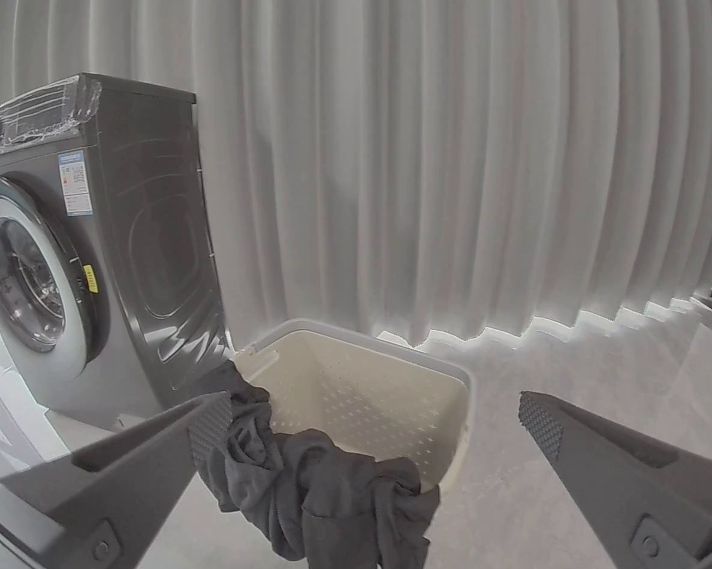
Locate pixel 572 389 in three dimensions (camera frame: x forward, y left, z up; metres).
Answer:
(0.822, -0.656, -0.342)

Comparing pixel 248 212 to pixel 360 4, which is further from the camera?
pixel 248 212

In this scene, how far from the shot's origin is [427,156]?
2.537 feet

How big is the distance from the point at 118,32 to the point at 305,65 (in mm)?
661

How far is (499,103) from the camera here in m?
0.717

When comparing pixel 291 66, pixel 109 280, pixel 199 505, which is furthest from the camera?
pixel 291 66

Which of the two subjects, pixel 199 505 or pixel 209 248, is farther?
pixel 209 248

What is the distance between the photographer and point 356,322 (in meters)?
1.034

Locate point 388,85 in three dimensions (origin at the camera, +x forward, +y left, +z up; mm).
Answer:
(742, -86, 543)

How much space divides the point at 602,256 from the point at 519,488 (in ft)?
2.890

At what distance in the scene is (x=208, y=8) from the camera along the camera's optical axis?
590 mm

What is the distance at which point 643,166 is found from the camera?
0.779 meters

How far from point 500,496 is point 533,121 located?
3.218ft

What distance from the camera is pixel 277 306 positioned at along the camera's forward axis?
1.040 m

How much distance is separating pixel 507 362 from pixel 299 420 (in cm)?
69.8

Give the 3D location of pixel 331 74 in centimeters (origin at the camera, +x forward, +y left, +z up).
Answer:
(73.2, 7.5, 56.9)

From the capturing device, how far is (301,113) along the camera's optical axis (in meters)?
0.773

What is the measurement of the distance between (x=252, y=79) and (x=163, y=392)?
2.742 ft

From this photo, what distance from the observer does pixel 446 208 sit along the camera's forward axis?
35.11 inches

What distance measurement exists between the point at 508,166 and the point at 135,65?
3.984 feet

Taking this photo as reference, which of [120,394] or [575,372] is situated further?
[575,372]

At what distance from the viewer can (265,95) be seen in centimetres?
71.8

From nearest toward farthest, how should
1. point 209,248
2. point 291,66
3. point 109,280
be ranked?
1. point 109,280
2. point 291,66
3. point 209,248
